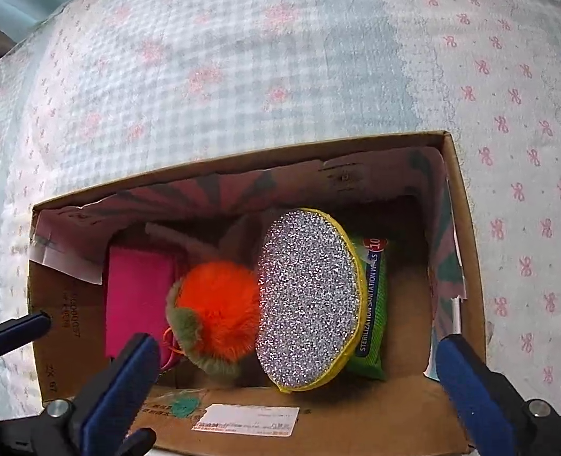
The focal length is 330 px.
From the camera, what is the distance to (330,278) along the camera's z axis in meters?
0.168

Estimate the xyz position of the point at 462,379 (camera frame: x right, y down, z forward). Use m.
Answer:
(0.057, 0.047, 0.083)

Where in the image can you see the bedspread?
(241, 39)

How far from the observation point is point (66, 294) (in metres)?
0.245

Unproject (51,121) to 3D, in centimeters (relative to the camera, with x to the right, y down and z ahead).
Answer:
(-35.2, -16.7, 39.4)

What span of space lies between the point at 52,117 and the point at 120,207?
322 millimetres

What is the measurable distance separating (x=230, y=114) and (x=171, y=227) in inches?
4.64

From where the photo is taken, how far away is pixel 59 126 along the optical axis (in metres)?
0.383

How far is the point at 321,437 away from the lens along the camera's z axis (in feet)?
0.508

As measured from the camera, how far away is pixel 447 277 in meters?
0.165

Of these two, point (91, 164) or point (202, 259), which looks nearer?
point (202, 259)

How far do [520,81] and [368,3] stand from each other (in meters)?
0.170

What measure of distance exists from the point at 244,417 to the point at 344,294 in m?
0.107

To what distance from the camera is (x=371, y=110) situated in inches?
10.14

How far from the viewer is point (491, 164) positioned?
22.2cm

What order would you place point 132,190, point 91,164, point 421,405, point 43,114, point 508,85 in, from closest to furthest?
1. point 421,405
2. point 132,190
3. point 508,85
4. point 91,164
5. point 43,114

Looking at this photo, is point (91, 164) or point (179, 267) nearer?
point (179, 267)

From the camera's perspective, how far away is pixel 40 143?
1.289ft
